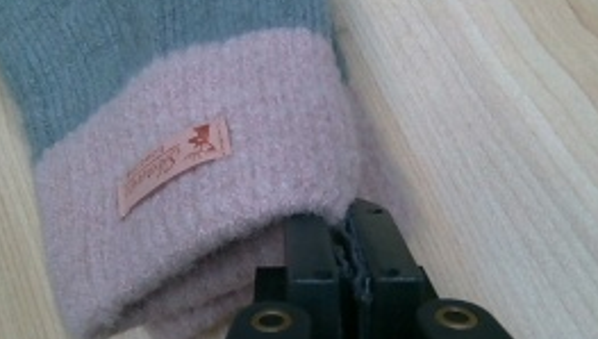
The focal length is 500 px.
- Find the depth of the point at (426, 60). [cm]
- It's about 16.4cm away.
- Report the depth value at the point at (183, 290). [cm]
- About 11.1cm.
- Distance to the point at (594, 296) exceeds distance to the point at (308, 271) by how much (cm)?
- Roughly 6.0cm.
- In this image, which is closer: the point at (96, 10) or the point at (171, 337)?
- Looks like the point at (171, 337).
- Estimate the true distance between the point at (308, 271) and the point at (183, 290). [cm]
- ~4.4cm
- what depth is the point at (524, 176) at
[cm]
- Roughly 15.0cm from the viewpoint.
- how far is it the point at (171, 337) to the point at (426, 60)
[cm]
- I get 11.6cm.
